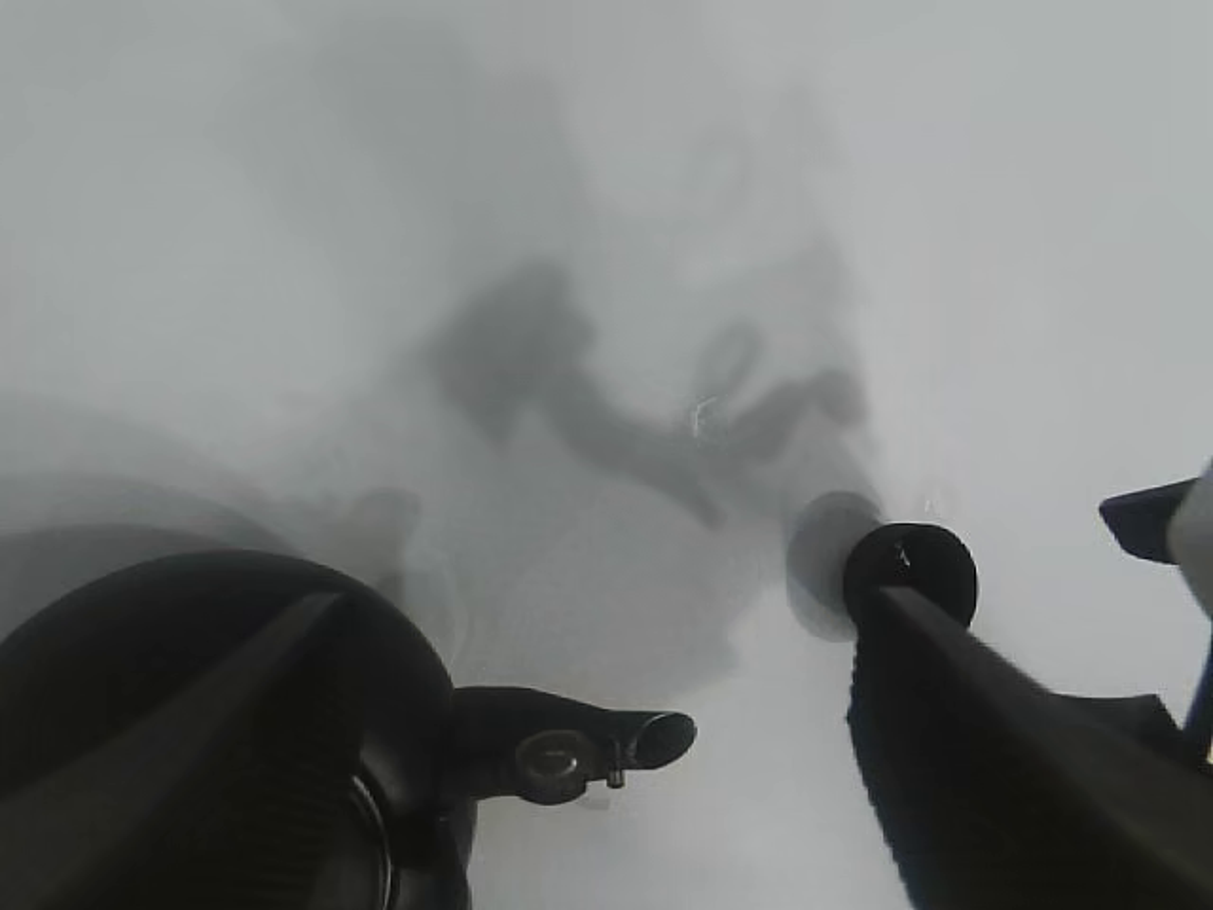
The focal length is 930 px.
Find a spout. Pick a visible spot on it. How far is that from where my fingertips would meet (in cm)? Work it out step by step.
Where the fingertips would meet: at (602, 659), depth: about 12.1 cm
Spout: at (527, 744), depth: about 26.0 cm
Ahead = object depth - fingertip depth = 26.0 - 12.1 = 13.9 cm
Right of the fingertips: about -2.1 cm
Down from the fingertips: about 6.0 cm
Straight-line distance = sqrt(ahead^2 + right^2 + down^2) = sqrt(13.9^2 + (-2.1)^2 + 6.0^2) = 15.3 cm
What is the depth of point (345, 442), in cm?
31.0
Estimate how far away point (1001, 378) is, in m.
0.41
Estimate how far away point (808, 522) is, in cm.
37.8
